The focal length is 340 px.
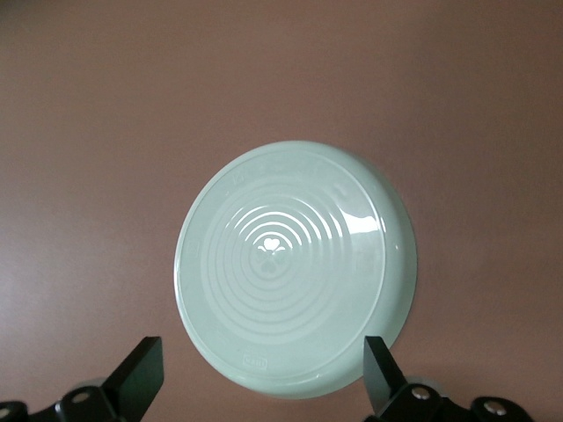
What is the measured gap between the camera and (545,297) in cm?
17.9

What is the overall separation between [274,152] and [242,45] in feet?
0.457

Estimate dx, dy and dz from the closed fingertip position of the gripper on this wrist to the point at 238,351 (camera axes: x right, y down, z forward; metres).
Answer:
(-0.019, 0.026, 0.056)

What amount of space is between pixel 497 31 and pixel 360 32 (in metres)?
0.093

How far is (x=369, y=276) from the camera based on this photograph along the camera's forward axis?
7.71 inches

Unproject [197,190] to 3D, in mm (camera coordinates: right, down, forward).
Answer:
(-75, -21, 293)

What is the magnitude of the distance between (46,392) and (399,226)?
0.346 m

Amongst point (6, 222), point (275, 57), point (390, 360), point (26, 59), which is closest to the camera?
point (390, 360)

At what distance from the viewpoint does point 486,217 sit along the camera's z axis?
198 millimetres

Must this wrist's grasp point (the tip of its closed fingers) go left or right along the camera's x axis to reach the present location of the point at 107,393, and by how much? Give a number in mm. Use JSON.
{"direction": "left", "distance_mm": 48}

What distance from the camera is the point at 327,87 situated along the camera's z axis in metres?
0.263

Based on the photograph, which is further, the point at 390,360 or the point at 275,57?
the point at 275,57

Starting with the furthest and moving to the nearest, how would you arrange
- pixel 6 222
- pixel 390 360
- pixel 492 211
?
pixel 6 222, pixel 492 211, pixel 390 360

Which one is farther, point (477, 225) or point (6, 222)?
point (6, 222)

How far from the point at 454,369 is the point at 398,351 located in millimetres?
31

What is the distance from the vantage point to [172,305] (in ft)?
0.909

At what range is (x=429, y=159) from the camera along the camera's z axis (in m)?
0.219

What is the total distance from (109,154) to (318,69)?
0.231 m

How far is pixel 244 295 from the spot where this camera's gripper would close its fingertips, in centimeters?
6.5

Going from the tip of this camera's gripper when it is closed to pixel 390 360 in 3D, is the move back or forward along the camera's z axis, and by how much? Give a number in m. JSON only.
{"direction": "back", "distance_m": 0.039}

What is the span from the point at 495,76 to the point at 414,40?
61mm

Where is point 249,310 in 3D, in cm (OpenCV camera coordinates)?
(-2.3, 6.3, 22.3)

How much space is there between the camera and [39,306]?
0.344 m

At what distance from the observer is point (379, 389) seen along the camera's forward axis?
0.123 meters

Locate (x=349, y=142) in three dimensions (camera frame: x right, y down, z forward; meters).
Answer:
(0.047, -0.052, 0.245)

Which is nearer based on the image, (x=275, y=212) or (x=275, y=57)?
(x=275, y=212)

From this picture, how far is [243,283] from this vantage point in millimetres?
229
